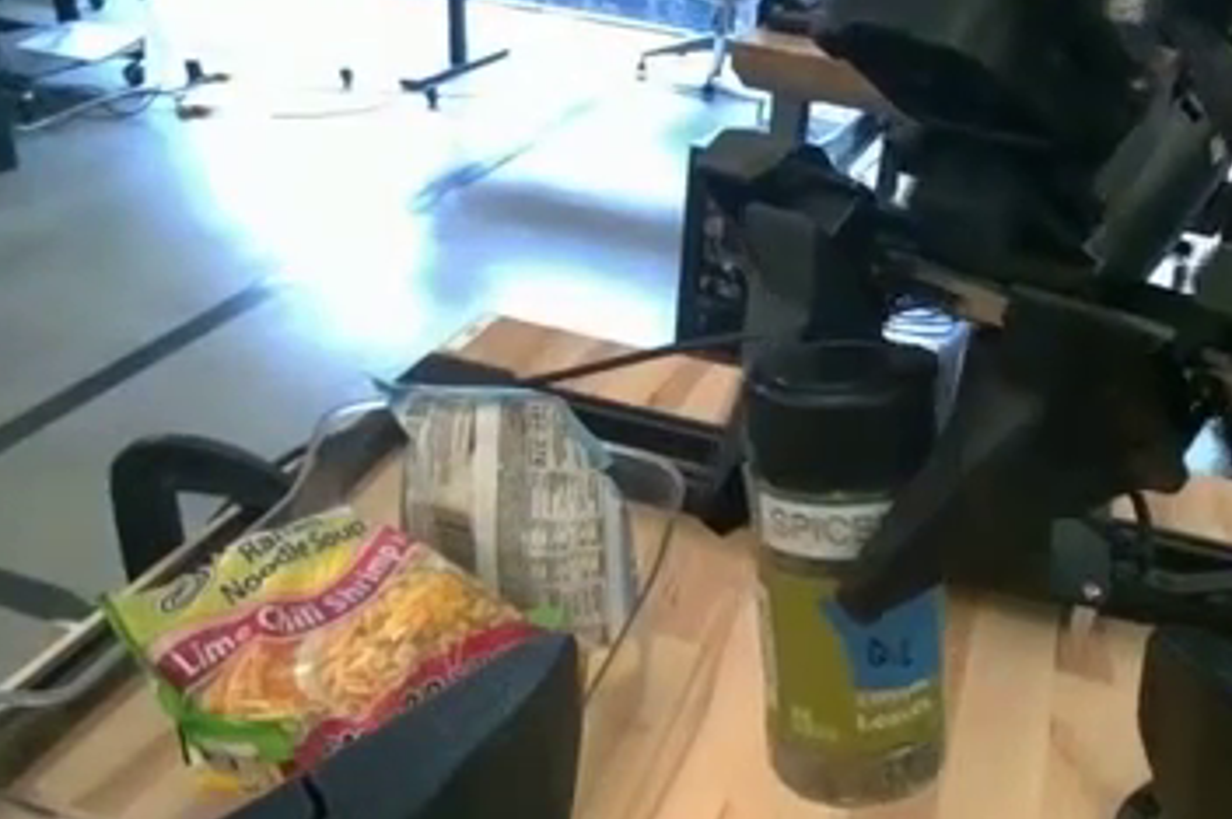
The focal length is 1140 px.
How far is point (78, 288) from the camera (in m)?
2.736
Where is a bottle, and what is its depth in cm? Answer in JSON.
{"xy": [834, 390], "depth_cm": 23.8}
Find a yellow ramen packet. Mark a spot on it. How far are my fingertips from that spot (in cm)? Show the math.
Where the fingertips would meet: at (881, 685), depth ≈ 11.0 cm
Yellow ramen packet: at (330, 621), depth ≈ 41.7 cm
Forward = object depth - fingertip depth = 41.7 - 11.0 = 30.7 cm
Right of the fingertips ≈ -17.4 cm
Down from the fingertips ≈ 3.0 cm
Distance = √(forward² + right² + down²) = √(30.7² + (-17.4)² + 3.0²) = 35.4 cm
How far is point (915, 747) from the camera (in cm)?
26.2
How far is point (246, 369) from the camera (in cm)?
249.2
